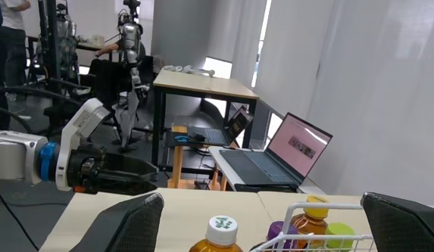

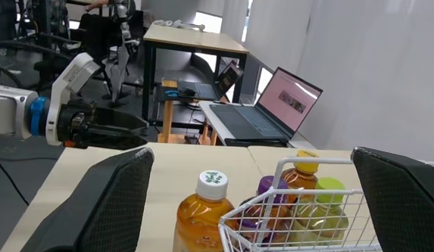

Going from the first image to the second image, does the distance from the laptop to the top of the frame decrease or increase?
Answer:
Decrease.
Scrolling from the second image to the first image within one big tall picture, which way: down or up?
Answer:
Up.
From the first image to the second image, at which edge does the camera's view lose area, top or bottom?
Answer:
Top.
